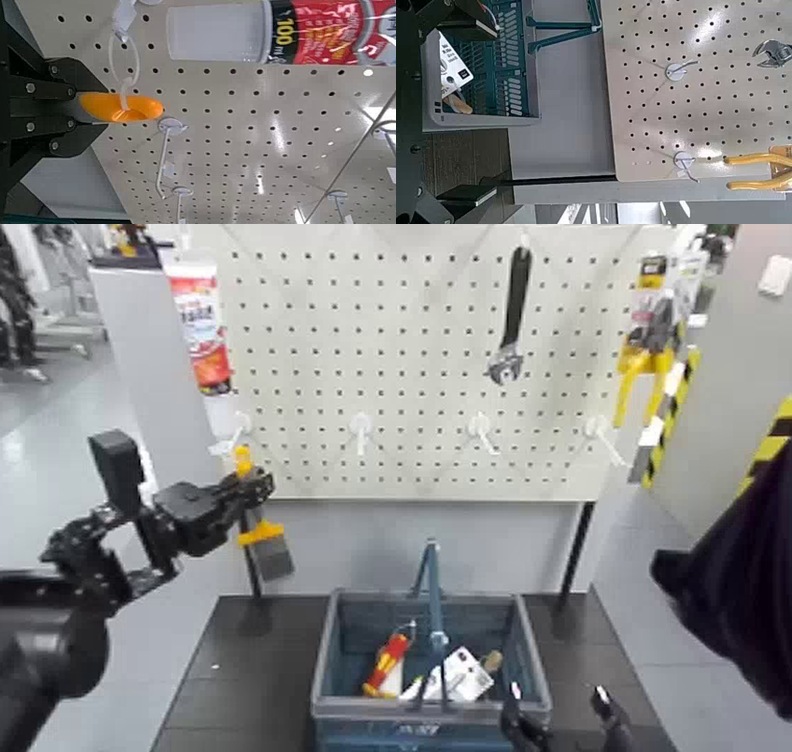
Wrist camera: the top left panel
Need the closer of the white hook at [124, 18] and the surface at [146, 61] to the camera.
the white hook at [124, 18]
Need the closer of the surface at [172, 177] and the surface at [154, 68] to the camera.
the surface at [154, 68]
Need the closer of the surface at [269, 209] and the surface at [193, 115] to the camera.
the surface at [193, 115]
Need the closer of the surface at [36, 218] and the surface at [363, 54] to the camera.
the surface at [363, 54]
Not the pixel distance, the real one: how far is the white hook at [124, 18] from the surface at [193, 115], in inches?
6.8 inches
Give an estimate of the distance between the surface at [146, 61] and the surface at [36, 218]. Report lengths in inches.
10.7 inches
